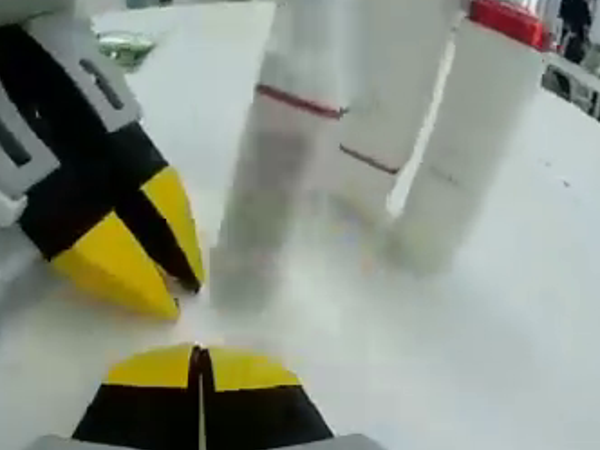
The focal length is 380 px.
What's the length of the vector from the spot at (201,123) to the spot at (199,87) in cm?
7.7 cm
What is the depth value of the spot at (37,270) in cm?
14.4 cm
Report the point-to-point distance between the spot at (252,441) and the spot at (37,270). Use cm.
13.4 cm
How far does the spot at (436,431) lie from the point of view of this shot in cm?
13.9 cm
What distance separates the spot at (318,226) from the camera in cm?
21.7 cm
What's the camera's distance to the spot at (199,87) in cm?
33.7 cm
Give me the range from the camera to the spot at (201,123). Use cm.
28.3 cm
